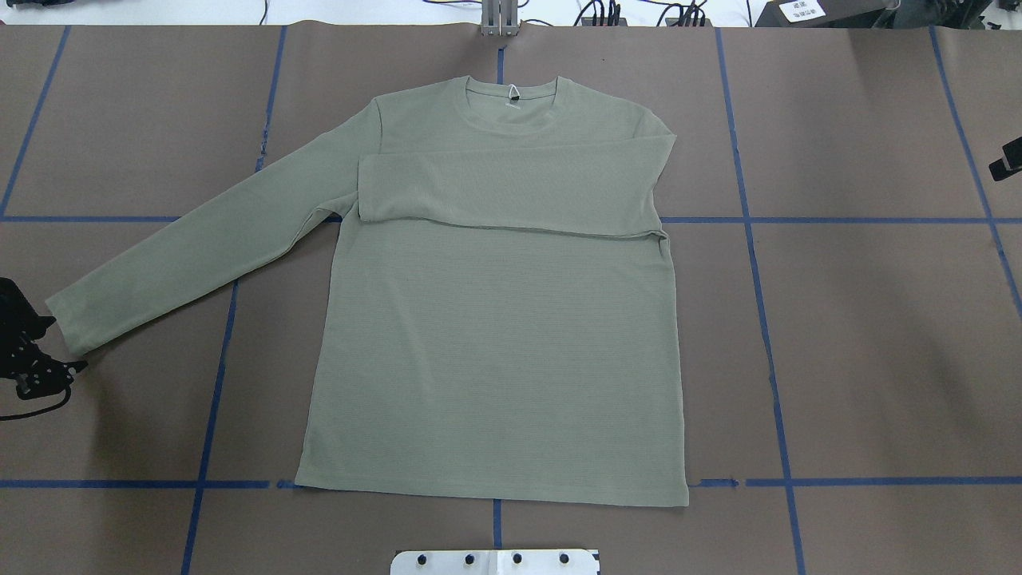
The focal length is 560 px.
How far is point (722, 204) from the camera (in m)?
0.915
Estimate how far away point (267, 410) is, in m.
0.791
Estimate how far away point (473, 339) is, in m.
0.828
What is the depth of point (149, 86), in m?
0.981
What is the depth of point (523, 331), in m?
0.831
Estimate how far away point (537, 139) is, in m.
0.952
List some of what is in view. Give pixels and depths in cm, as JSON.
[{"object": "aluminium frame post", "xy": [499, 18], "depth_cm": 98.9}]
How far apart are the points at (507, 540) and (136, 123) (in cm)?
91.0
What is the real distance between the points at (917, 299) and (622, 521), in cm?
57.0
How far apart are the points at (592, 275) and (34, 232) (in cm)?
88.5
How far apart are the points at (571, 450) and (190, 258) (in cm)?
64.8
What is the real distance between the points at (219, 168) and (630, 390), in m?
0.754
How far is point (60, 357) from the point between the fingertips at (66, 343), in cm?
2.9
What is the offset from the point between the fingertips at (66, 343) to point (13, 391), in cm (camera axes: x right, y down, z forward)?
-6.8, 6.7, -0.9
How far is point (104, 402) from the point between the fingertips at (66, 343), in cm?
10.3
